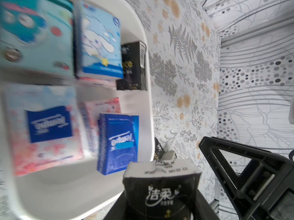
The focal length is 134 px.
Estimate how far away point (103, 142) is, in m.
0.17
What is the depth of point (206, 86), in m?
0.54
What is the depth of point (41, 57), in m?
0.12
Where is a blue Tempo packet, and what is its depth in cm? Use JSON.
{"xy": [118, 141], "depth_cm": 17.8}
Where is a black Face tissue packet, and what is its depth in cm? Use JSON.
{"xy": [161, 194], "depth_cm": 6.8}
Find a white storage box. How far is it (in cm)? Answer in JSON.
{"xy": [148, 114], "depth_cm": 22.5}
